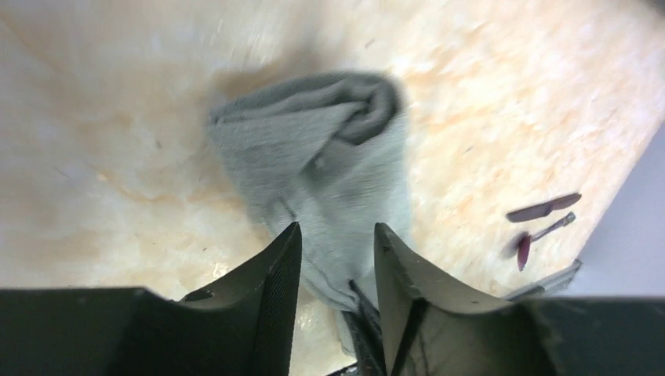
- Is the fingertip distance to the cloth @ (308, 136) shorter than 17 millimeters?
- No.
